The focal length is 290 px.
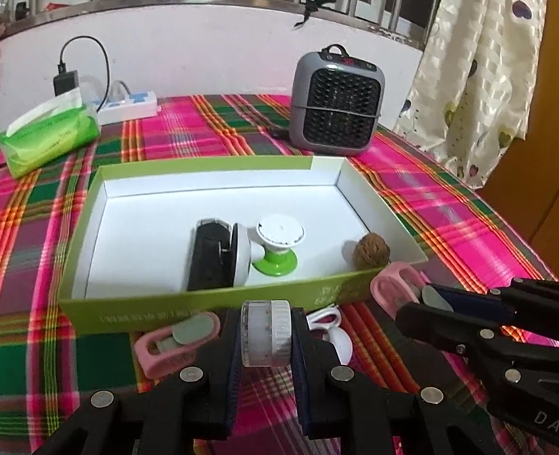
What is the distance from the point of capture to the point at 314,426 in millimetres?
63

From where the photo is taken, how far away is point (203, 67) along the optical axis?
0.53 m

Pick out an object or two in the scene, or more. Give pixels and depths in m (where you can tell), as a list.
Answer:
- small white round jar (266, 332): 0.105 m
- plaid tablecloth (3, 347)
- green box (170, 307): 0.144 m

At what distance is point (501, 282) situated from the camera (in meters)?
0.24

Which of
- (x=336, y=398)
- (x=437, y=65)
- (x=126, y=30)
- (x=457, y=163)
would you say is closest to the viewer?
(x=336, y=398)

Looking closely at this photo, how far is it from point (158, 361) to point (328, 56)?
346 millimetres

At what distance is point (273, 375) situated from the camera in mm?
151

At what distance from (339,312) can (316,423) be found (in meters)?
0.12

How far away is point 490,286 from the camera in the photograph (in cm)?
23.6

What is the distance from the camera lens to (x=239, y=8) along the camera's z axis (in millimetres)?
468

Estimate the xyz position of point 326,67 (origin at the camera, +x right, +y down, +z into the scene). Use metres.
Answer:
(0.057, -0.188, 0.305)

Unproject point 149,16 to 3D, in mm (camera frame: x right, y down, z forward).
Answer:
(-241, -409, 415)

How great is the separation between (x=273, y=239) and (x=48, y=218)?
21.2 centimetres

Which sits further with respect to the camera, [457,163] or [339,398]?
[457,163]

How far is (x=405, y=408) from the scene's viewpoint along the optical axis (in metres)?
0.07

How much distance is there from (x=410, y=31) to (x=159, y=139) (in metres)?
0.83

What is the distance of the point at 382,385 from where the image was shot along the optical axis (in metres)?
0.15

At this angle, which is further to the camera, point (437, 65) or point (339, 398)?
point (437, 65)
